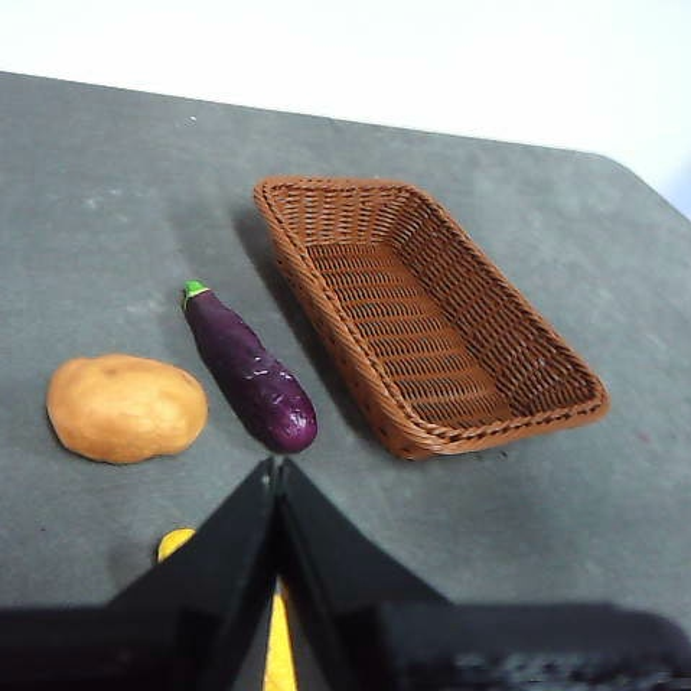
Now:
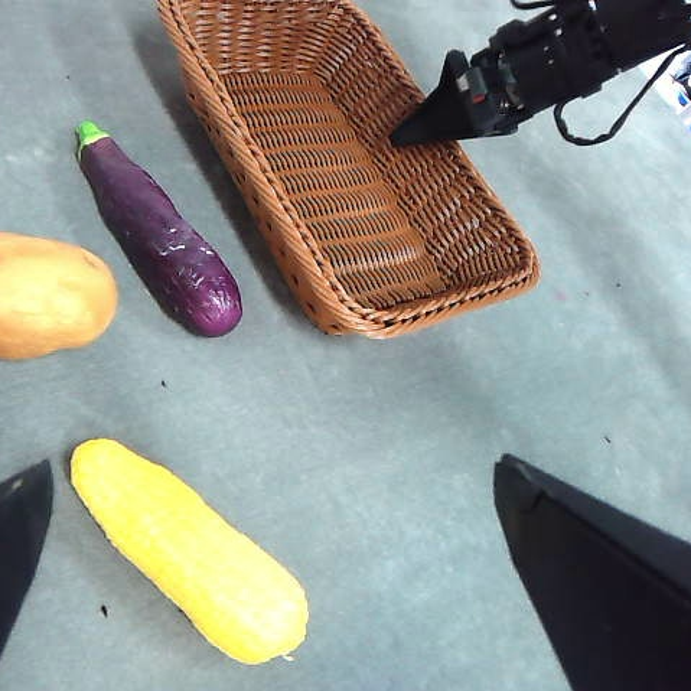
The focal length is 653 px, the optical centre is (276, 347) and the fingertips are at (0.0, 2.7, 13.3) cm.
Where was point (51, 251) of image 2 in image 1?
[156, 369]
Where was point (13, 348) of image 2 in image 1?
[119, 449]
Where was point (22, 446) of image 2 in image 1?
[118, 538]
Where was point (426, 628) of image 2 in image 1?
out of view
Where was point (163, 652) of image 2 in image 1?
out of view
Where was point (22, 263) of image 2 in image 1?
[133, 376]
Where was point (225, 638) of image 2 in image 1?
out of view
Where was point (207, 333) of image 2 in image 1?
[284, 449]
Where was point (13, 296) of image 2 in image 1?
[123, 401]
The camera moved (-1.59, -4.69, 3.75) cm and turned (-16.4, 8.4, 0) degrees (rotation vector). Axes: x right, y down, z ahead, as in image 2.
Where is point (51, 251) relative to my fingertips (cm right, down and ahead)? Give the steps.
Match in image 1: (156, 369)
Lens distortion: small
Corrected for the turn = (156, 369) rotated by (16.4, -8.4, 0) degrees = (47, 175)
Shift in y = 175 - 251 = -76 px
Pixels from centre = 175 - 347 = -172 px
Depth = (focal length * move down - pixels from centre * move ahead) / shift = (653 * (-4.69) - (-172) * 3.75) / (-76) = (-3062.57 - (-645)) / (-76) = -2417.57 / (-76) = 31.8 cm
Right of the camera = (x - centre x) * depth / focal length = (51 - 276) * 31.8 / 653 = -11.0 cm
Down from the camera = (y - centre y) * depth / focal length = (251 - 347) * 31.8 / 653 = -4.7 cm
Offset = (right, down, depth) - fingertips = (-11.0, -4.7, 31.8) - (0.0, 2.7, 13.3) = (-11.0, -7.4, 18.5) cm
Is that point where the fingertips would close? no
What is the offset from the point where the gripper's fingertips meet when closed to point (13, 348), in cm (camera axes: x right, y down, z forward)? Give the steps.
Match in image 1: (119, 449)
Lens distortion: small
Corrected for the turn = (119, 449) rotated by (16.4, -8.4, 0) degrees = (13, 261)
Shift in y = 261 - 348 = -87 px
Pixels from centre = 261 - 347 = -86 px
Depth = (focal length * move down - pixels from centre * move ahead) / shift = (653 * (-4.69) - (-86) * 3.75) / (-87) = (-3062.57 - (-322.5)) / (-87) = -2740.07 / (-87) = 31.5 cm
Right of the camera = (x - centre x) * depth / focal length = (13 - 276) * 31.5 / 653 = -12.7 cm
Down from the camera = (y - centre y) * depth / focal length = (348 - 347) * 31.5 / 653 = 0.0 cm
Offset = (right, down, depth) - fingertips = (-12.7, 0.0, 31.5) - (0.0, 2.7, 13.3) = (-12.7, -2.7, 18.2) cm
Is that point where the fingertips would close? no
